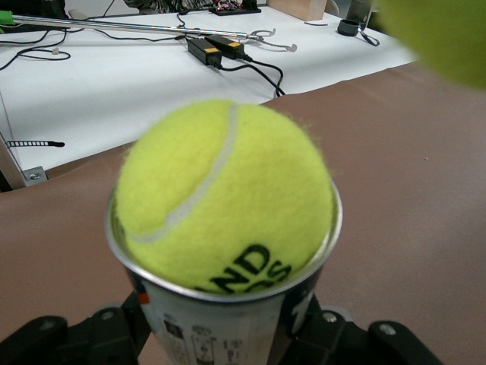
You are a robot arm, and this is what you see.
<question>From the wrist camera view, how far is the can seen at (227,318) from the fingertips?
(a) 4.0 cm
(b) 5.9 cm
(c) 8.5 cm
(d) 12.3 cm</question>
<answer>c</answer>
